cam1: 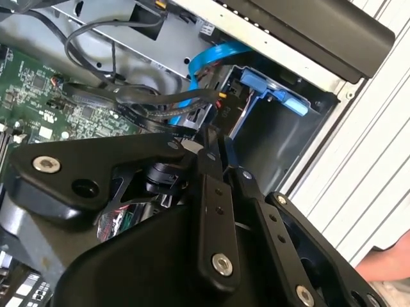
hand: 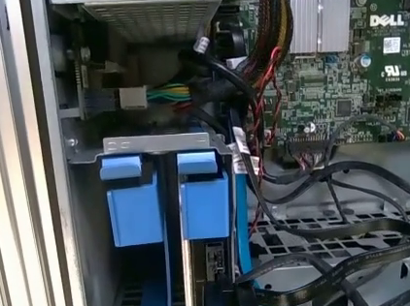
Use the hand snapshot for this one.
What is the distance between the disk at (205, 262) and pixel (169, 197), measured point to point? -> 3.5 cm
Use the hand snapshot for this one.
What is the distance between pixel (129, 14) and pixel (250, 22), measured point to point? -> 14.1 cm
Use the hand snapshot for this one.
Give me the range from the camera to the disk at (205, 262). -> 17.7 cm
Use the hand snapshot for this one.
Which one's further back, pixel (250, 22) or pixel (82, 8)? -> pixel (250, 22)
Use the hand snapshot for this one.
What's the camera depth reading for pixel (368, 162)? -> 32.3 cm
